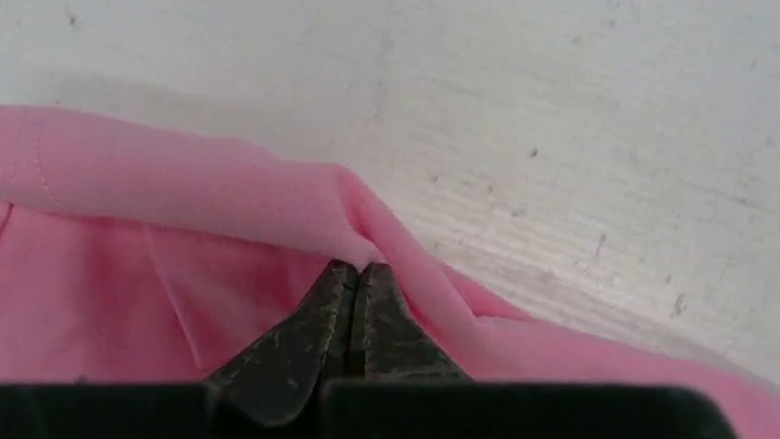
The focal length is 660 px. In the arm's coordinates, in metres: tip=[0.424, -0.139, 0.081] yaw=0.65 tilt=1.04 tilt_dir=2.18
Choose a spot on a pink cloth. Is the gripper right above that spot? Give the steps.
Pink cloth: pixel (126, 253)
Going straight down, the gripper lands at: (358, 287)
Offset right in the image ≈ -0.073 m
Offset up in the image ≈ 0.009 m
Image right, in the arm's axes = (cos(yaw), sin(yaw)) = (cos(0.65), sin(0.65)) = (0.796, 0.605)
Image up, in the arm's axes = (-sin(yaw), cos(yaw)) = (-0.605, 0.796)
Move = offset right × image right + offset up × image up = -0.073 × (0.796, 0.605) + 0.009 × (-0.605, 0.796) = (-0.064, -0.037) m
Target = tip + move = (0.424, -0.139) + (-0.064, -0.037) = (0.360, -0.176) m
Distance to move = √((-0.064)² + (-0.037)²) = 0.074 m
Lined up (within 0.02 m)? 0.074 ≥ 0.02, so no
